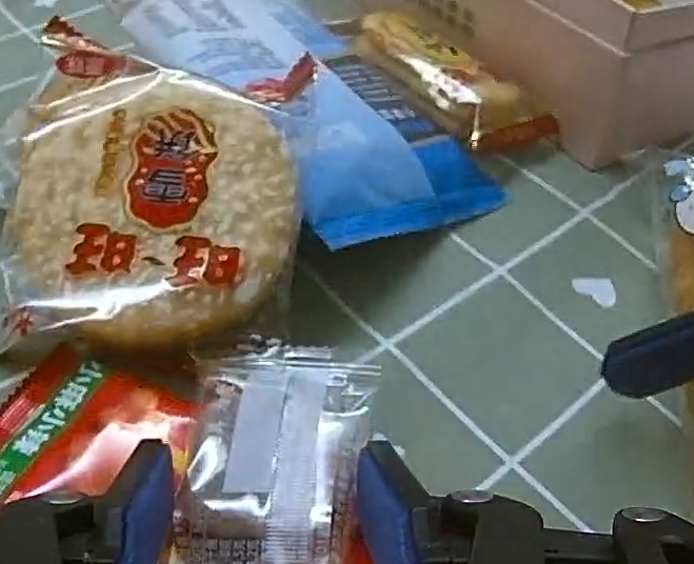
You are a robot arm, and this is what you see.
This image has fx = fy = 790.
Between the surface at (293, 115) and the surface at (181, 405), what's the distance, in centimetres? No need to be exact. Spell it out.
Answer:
nine centimetres
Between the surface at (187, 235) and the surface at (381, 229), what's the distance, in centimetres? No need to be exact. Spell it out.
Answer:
six centimetres
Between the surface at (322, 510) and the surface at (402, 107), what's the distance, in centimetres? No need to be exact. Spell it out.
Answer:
seventeen centimetres
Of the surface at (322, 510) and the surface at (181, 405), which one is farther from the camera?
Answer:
the surface at (181, 405)
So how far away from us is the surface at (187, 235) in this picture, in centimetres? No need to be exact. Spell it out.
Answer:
twenty centimetres
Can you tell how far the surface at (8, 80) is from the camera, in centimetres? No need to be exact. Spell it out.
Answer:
thirty-one centimetres
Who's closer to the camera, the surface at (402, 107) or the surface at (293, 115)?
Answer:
the surface at (293, 115)
